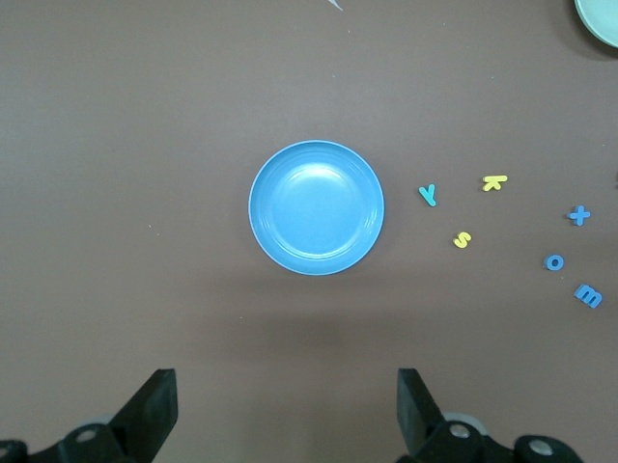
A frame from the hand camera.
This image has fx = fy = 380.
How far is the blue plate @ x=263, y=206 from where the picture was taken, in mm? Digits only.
557
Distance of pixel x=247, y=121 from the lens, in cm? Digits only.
55.3
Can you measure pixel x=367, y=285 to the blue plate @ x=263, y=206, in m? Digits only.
0.201
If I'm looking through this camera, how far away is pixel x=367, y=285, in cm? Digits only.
58.5
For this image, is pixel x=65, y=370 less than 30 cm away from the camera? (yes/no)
No.
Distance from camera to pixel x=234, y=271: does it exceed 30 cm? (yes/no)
Yes.
